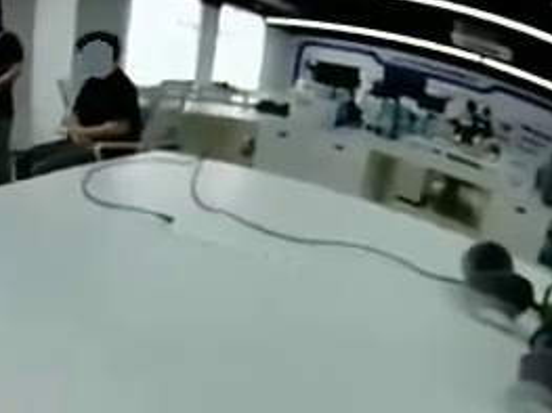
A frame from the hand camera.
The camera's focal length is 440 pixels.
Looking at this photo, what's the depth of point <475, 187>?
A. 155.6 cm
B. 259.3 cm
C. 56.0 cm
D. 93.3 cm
B.
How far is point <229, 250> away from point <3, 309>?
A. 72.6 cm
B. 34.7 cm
B.
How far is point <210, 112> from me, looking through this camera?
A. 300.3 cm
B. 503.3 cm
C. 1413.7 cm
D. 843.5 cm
A.
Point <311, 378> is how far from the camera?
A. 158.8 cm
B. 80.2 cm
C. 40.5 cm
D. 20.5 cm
C.
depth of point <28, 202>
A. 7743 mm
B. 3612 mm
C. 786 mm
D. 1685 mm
C.
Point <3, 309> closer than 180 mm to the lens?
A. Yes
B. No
B.
